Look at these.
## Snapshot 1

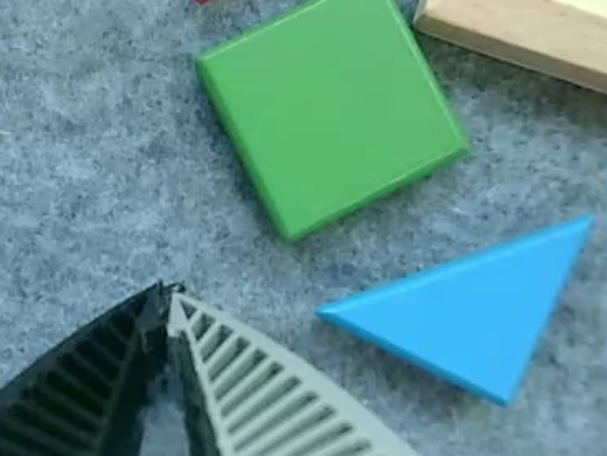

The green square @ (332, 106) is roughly 34 mm across.
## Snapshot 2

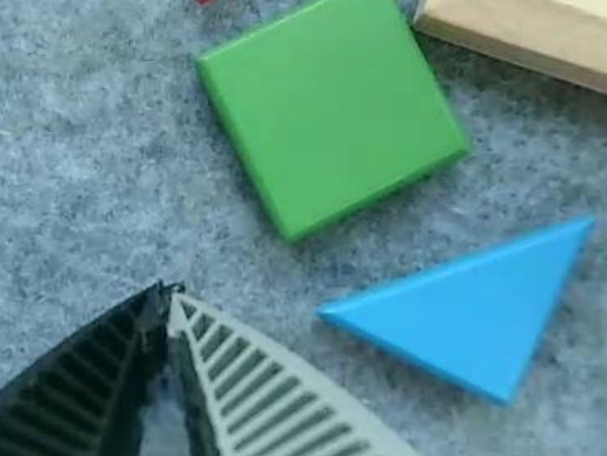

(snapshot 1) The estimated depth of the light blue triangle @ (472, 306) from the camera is 123 mm.
